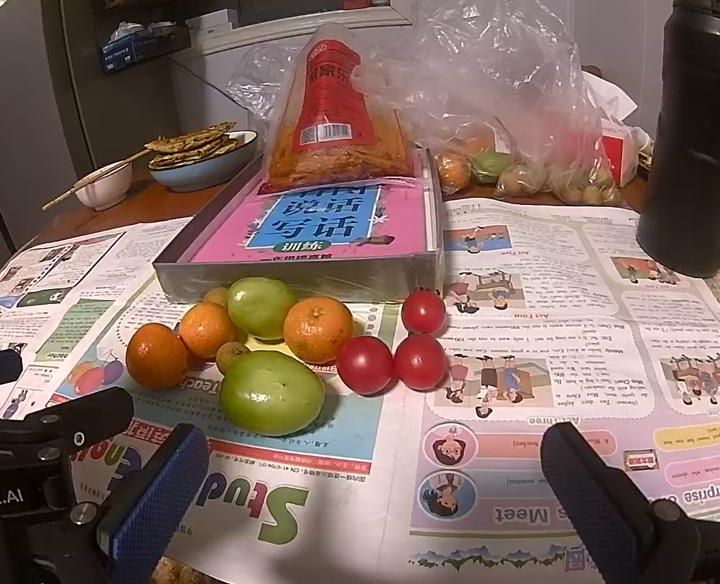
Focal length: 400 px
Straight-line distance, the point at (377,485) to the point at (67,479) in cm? 13.5 cm.
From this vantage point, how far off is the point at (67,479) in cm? 7.8 cm.
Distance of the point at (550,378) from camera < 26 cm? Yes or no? Yes.
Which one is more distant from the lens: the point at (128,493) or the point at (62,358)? The point at (62,358).
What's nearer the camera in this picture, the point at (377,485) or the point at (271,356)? The point at (377,485).
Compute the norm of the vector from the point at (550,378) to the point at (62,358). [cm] 37.0 cm.
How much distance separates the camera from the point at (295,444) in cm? 19.5 cm.
